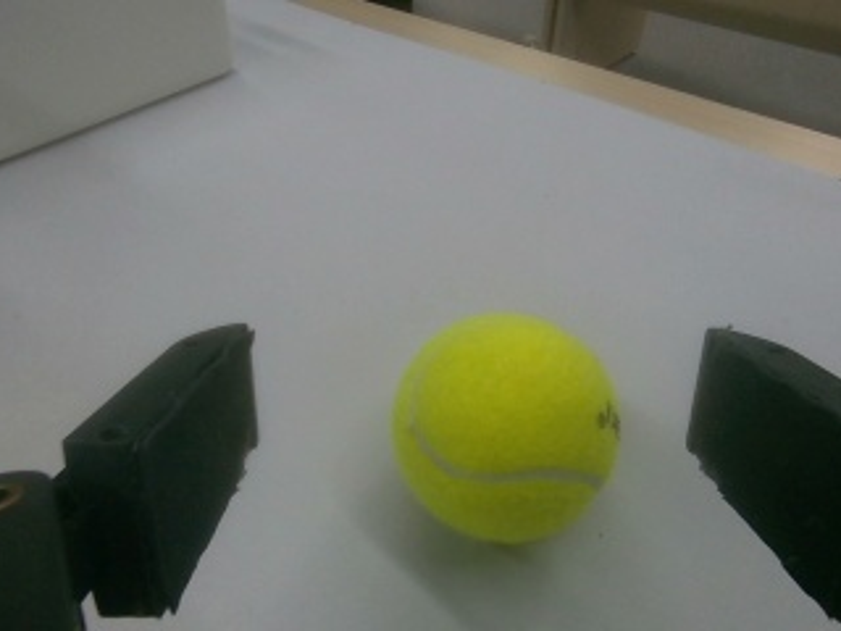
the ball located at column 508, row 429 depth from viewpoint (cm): 14.0
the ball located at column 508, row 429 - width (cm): 6.1
